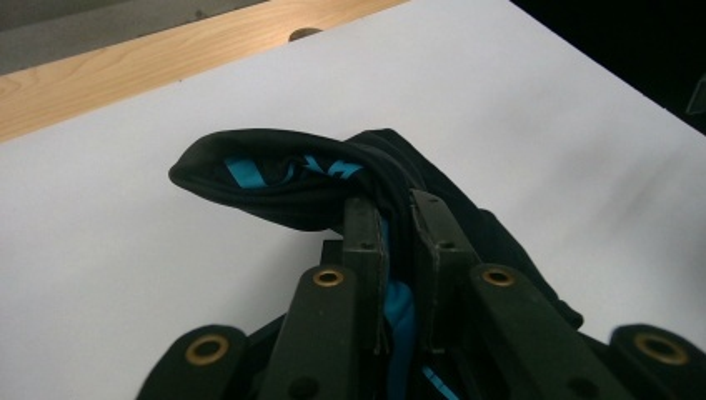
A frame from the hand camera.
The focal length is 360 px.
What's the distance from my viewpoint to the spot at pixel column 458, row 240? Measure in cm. 7.7 cm
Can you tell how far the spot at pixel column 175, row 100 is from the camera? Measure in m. 0.287 m
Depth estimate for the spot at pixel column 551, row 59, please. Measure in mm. 399 mm
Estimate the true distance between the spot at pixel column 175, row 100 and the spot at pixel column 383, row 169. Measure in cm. 24.9 cm
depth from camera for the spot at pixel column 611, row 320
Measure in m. 0.245 m
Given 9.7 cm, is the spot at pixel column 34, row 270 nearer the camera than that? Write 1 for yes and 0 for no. 0
